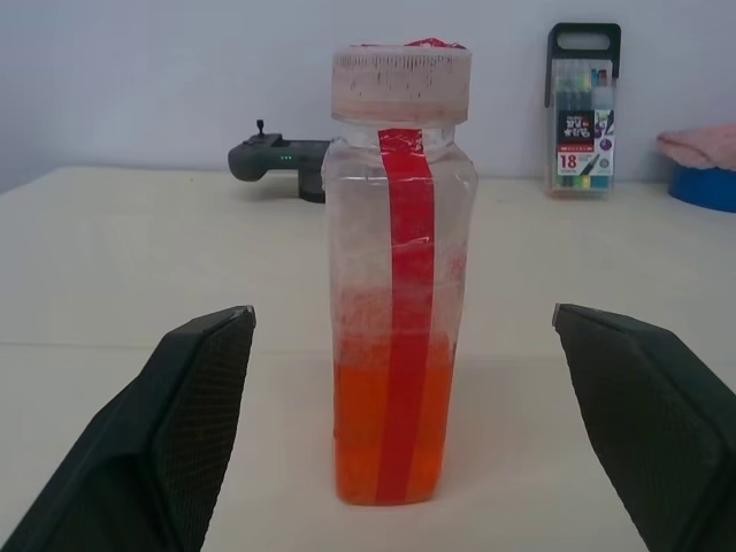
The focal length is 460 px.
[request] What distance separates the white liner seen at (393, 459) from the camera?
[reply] I can't tell, because I don't see any white liner.
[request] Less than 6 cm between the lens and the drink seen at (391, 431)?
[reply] no
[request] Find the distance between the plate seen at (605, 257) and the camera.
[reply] I don't see any plate in this image.
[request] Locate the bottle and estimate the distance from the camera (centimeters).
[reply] (400, 276), 13.3 cm
